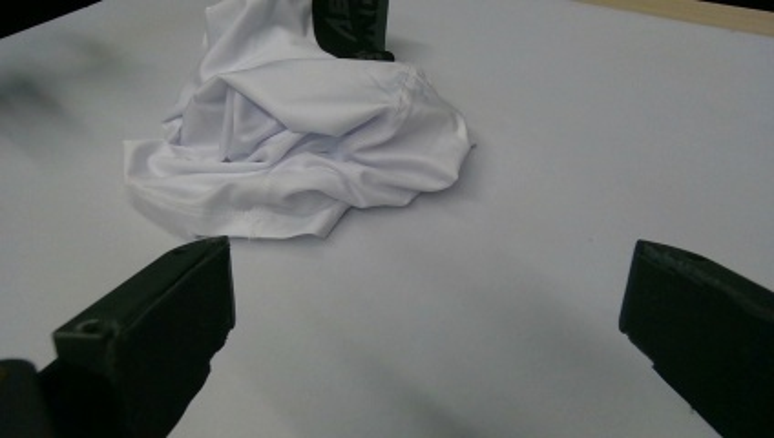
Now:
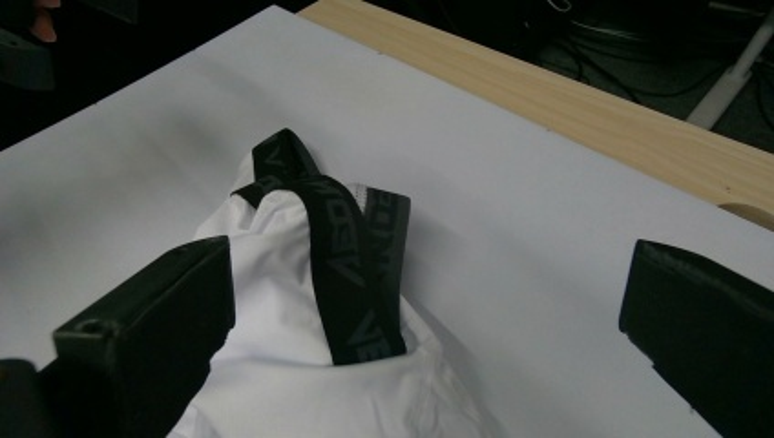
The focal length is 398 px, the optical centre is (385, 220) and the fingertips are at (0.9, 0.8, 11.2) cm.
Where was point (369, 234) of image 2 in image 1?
[358, 12]
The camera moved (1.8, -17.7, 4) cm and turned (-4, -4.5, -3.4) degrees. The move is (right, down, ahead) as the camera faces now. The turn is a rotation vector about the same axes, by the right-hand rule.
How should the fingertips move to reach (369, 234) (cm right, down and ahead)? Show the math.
Same point in image 1: (358, 12)
Lens distortion: small
Without the rotation = (358, 12) rotated by (4, 4.5, 3.4) degrees = (403, -25)
Shift in y = -25 - 234 = -259 px
Pixels from centre = -25 - 220 = -245 px
Depth = (focal length · move down - pixels from centre · move ahead) / shift = (398 · (-17.7) - (-245) · 4) / (-259) = (-7044.6 - (-980)) / (-259) = -6064.6 / (-259) = 23.4 cm
Right of the camera = (x - centre x) · depth / focal length = (369 - 385) · 23.4 / 398 = -0.9 cm
Down from the camera = (y - centre y) · depth / focal length = (234 - 220) · 23.4 / 398 = 0.8 cm
From the fingertips = (right, down, depth) - fingertips = (-0.9, 0.8, 23.4) - (0.9, 0.8, 11.2) = (-1.8, 0.0, 12.2) cm
Between the fingers? no
